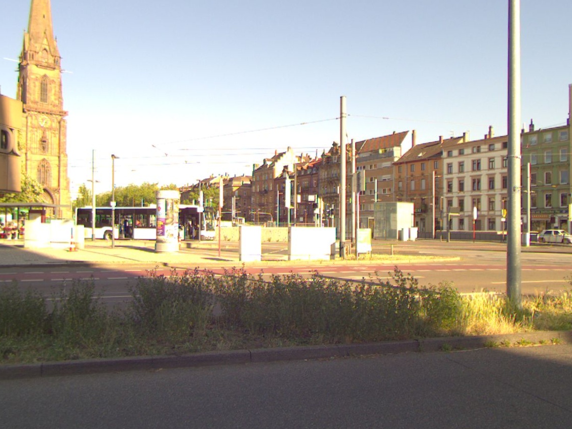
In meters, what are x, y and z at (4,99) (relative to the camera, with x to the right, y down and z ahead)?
(-14.49, -5.70, 24.64)

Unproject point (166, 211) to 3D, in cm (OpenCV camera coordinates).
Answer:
(-552, -11, 2267)

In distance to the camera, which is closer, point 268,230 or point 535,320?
point 535,320

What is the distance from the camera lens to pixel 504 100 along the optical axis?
26.7 feet

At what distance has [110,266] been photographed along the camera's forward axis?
15.6 metres

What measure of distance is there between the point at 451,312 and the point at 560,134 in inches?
3344

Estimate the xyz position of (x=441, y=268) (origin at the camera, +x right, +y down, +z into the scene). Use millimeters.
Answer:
(4965, 1682, 16518)

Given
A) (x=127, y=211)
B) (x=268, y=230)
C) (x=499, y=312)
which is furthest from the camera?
(x=268, y=230)

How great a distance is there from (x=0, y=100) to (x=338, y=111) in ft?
55.7

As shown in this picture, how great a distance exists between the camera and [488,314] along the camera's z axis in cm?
681

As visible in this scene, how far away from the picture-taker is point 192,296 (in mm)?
6760

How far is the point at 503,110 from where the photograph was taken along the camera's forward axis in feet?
26.3

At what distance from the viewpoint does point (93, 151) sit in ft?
127

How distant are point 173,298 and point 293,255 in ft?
43.9

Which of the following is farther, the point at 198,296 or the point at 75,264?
the point at 75,264

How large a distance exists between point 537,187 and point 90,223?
71.3m

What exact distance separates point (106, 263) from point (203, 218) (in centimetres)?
2281

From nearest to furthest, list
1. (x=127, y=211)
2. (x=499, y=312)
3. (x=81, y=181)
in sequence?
(x=499, y=312) → (x=127, y=211) → (x=81, y=181)

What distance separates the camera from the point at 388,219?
5720 cm

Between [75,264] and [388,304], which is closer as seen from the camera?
[388,304]

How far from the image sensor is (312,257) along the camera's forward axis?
18.4 metres

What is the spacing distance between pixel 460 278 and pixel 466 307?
7.46 metres

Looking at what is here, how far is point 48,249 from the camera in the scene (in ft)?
73.8
